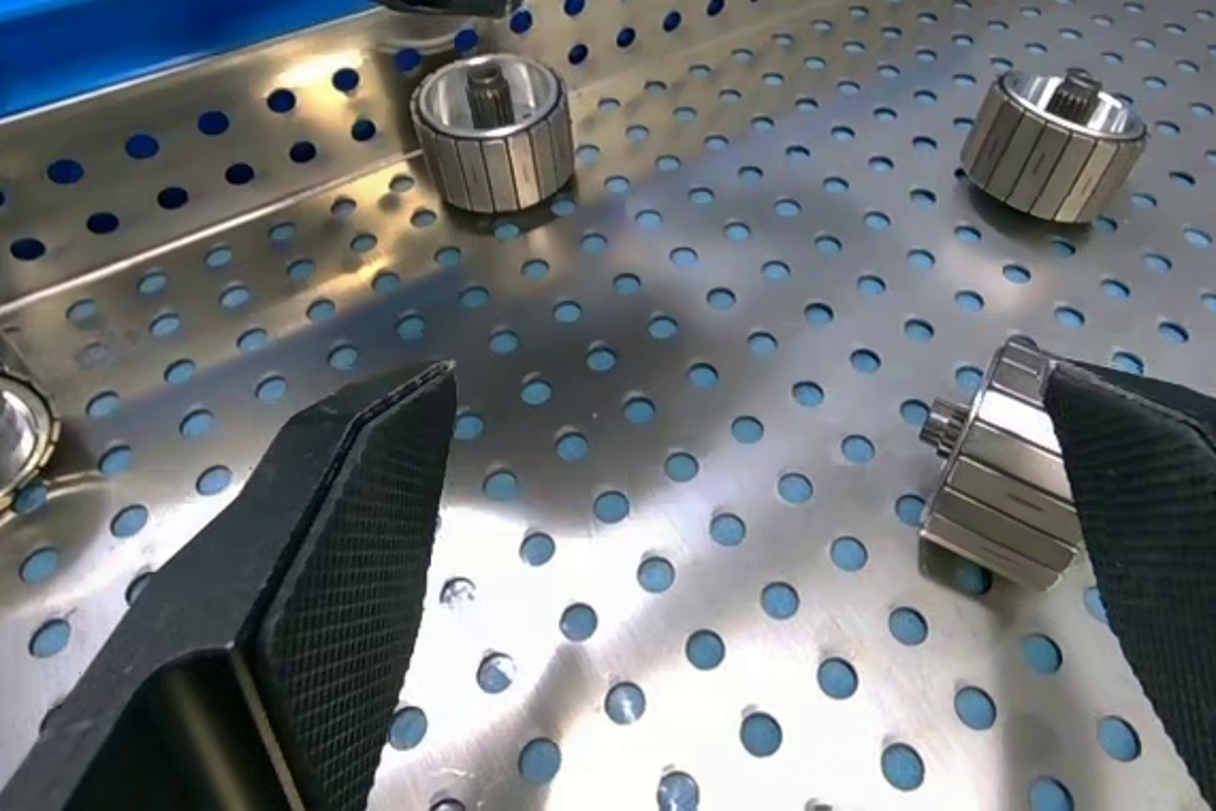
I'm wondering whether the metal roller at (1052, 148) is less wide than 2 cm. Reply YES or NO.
NO.
